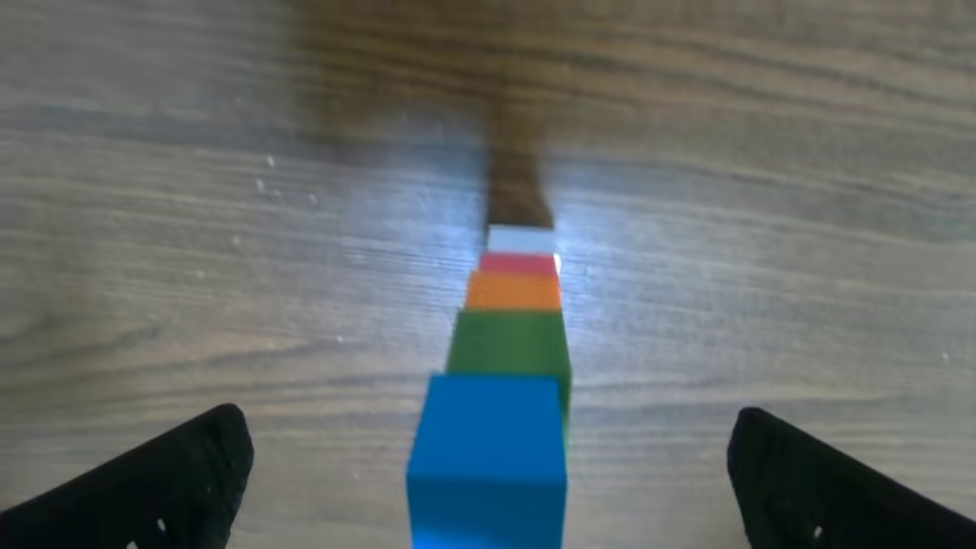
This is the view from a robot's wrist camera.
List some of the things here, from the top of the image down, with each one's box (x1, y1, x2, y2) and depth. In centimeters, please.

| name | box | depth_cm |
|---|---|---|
| blue block | [486, 224, 557, 255] | 18.7 |
| red block | [479, 252, 558, 278] | 16.3 |
| orange block | [465, 270, 561, 311] | 13.8 |

